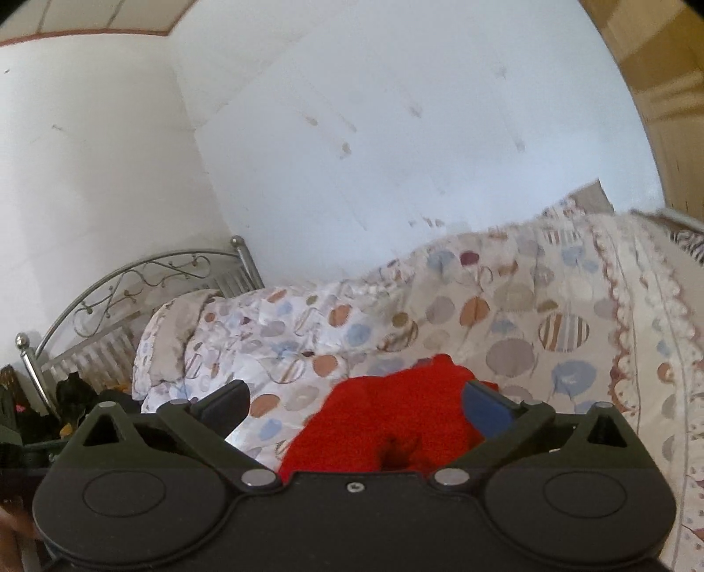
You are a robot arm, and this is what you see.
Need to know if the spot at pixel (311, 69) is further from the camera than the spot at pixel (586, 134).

yes

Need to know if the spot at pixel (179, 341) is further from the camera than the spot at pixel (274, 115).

no

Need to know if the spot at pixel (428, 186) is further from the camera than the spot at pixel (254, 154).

no

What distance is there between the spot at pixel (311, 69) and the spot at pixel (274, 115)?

Roughly 0.33 metres in a straight line.

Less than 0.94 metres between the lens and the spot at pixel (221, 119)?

no

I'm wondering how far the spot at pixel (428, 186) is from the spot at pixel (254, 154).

They're about 1.03 metres apart.

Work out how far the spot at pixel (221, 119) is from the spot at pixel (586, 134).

2.00 metres

